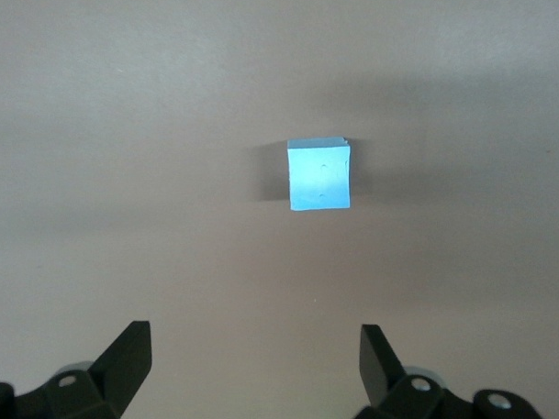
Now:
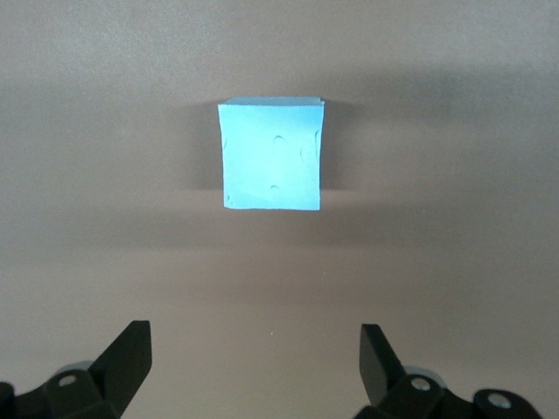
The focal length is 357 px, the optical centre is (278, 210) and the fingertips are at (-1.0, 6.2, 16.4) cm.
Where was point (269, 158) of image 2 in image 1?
[319, 178]
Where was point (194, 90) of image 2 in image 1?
[261, 136]
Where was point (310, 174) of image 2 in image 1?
[343, 186]
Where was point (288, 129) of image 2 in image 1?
[329, 161]
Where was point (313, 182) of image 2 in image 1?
[345, 191]
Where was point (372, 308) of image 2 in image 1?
[384, 281]
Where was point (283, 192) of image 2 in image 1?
[327, 198]
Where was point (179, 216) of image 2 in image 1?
[258, 219]
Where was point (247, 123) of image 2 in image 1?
[305, 159]
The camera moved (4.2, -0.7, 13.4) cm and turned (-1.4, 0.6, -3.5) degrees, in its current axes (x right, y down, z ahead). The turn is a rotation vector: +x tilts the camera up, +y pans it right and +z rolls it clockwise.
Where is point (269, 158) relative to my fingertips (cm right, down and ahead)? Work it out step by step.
In image 1: (319, 178)
Lens distortion: small
With the camera's turn undone = (319, 178) rotated by (1.4, -0.6, 3.5) degrees = (317, 172)
Disparity in x = 317 − 269 = 48 px
Pixels from centre = 317 − 278 = 39 px
Depth = (focal length × move right − pixels from centre × move ahead) ÷ disparity = (357 × 4.2 − 39 × 13.4) ÷ 48 = (1499.4 − 522.6) ÷ 48 = 976.8 ÷ 48 = 20.3 cm
Right of the camera = (x − centre x) × depth ÷ focal length = (269 − 278) × 20.3 ÷ 357 = -0.5 cm
Down from the camera = (y − centre y) × depth ÷ focal length = (158 − 210) × 20.3 ÷ 357 = -3.0 cm
Offset = (right, down, depth) − fingertips = (-0.5, -3.0, 20.3) − (-1.0, 6.2, 16.4) = (0.5, -9.2, 3.9) cm
Would the fingertips close on that exact spot? no
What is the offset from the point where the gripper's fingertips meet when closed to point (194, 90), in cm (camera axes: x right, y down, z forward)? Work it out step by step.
In image 1: (261, 136)
Lens distortion: small
With the camera's turn undone = (261, 136) rotated by (1.4, -0.6, 3.5) degrees = (262, 126)
Disparity in x = 262 − 194 = 68 px
Pixels from centre = 262 − 278 = -16 px
Depth = (focal length × move right − pixels from centre × move ahead) ÷ disparity = (357 × 4.2 − (-16) × 13.4) ÷ 68 = (1499.4 − (-214.4)) ÷ 68 = 1713.8 ÷ 68 = 25.2 cm
Right of the camera = (x − centre x) × depth ÷ focal length = (194 − 278) × 25.2 ÷ 357 = -5.9 cm
Down from the camera = (y − centre y) × depth ÷ focal length = (90 − 210) × 25.2 ÷ 357 = -8.5 cm
Offset = (right, down, depth) − fingertips = (-5.9, -8.5, 25.2) − (-1.0, 6.2, 16.4) = (-4.9, -14.7, 8.8) cm
Would the fingertips close on that exact spot? no
